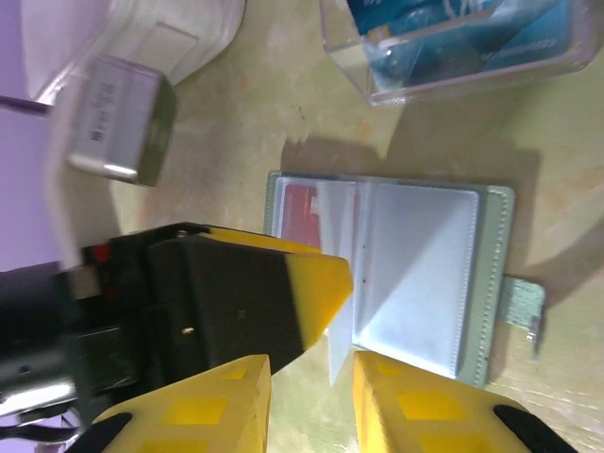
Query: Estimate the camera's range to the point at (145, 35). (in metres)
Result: Somewhere near 0.264 metres.
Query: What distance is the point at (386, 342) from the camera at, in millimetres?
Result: Maybe 204 millimetres.
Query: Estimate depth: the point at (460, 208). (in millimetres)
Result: The camera is 176 millimetres from the point at (460, 208).
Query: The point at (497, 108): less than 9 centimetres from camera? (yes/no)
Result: No.
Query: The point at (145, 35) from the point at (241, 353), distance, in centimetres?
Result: Roughly 24.8 centimetres.
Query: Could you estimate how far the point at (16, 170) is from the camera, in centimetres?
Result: Close to 59.6 centimetres.
